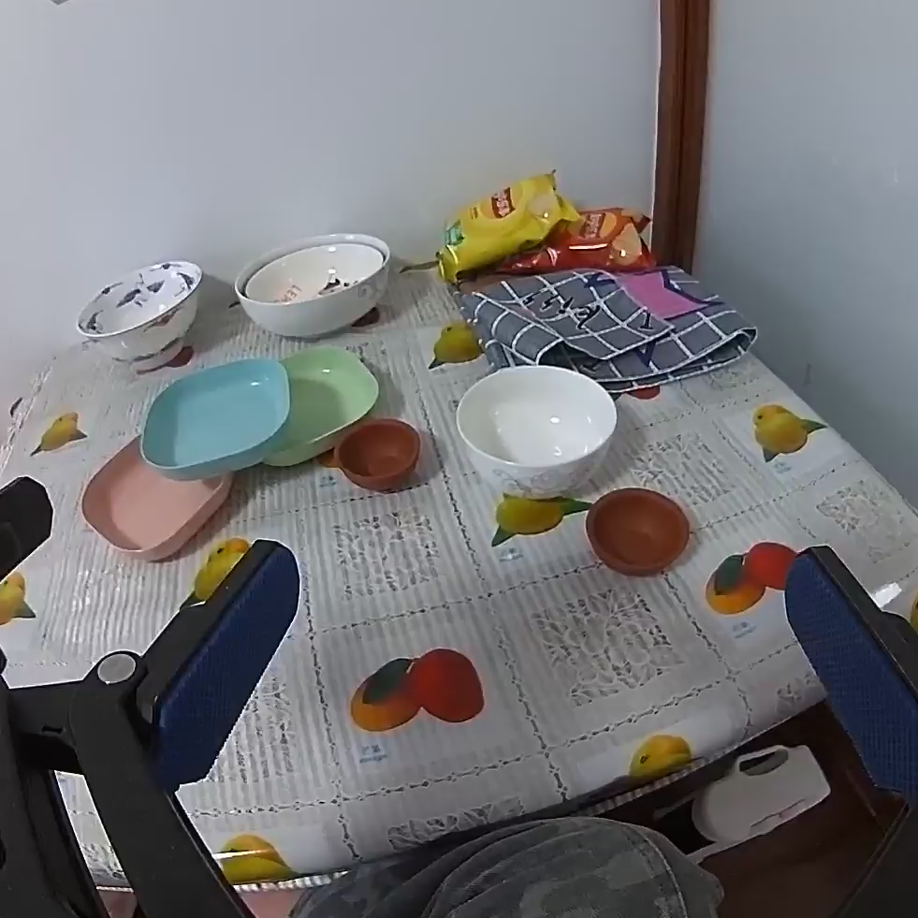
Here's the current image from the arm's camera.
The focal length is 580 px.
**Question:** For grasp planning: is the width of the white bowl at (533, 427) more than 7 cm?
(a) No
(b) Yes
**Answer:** b

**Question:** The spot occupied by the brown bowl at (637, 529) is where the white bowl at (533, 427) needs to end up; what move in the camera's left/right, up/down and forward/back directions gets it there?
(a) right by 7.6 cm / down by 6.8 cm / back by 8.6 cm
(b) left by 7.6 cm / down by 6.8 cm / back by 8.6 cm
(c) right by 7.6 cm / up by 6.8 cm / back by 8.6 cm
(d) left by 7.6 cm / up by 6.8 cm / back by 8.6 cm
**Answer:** a

